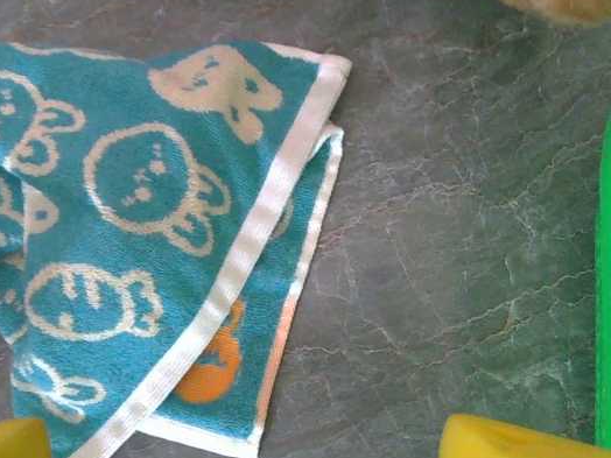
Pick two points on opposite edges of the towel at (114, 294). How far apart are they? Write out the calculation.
Physical size ≈ 18.8 cm
Edge pixels: (113, 55), (115, 450)
Size in pixels = √((115 - 113)² + (450 - 55)²) = 395 px
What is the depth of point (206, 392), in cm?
21.9
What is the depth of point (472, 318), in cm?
19.9
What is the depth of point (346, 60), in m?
0.22
